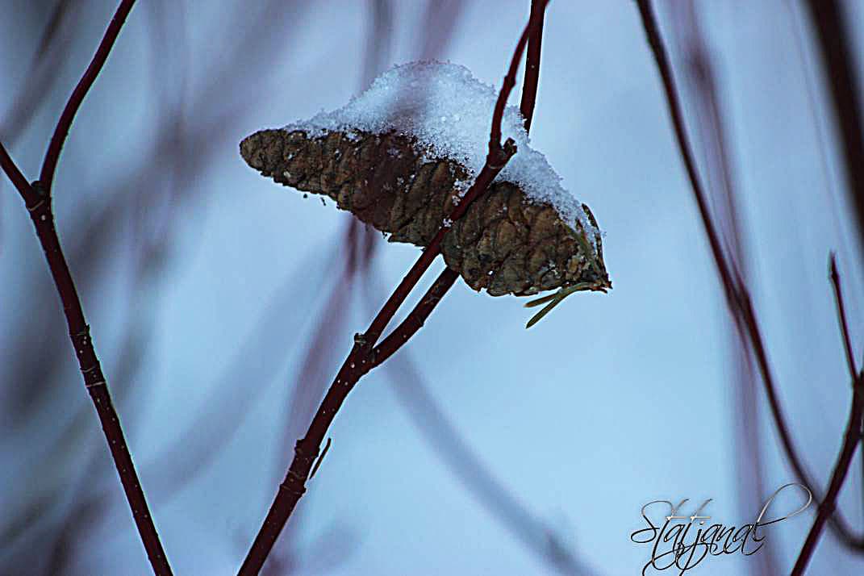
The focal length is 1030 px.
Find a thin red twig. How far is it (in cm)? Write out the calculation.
Position in the image: (842, 318)
Edges: (832, 252), (854, 380)
Size in pixels = √((854 − 832)² + (380 − 252)²) = 130 px
Physical size ≈ 3.7 cm
Distance from the camera = focal length × physical size / size in pixels = 1030 × 3.7 / 130 = 29.3 cm
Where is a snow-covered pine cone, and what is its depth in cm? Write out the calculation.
Position in the image: (424, 205)
Edges: (248, 137), (608, 280)
Size in pixels = √((608 − 248)² + (280 − 137)²) = 387 px
Physical size ≈ 10.9 cm
Distance from the camera = focal length × physical size / size in pixels = 1030 × 10.9 / 387 = 29.0 cm
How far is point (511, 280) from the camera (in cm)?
28.0
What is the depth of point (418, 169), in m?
0.292
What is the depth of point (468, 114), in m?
0.314
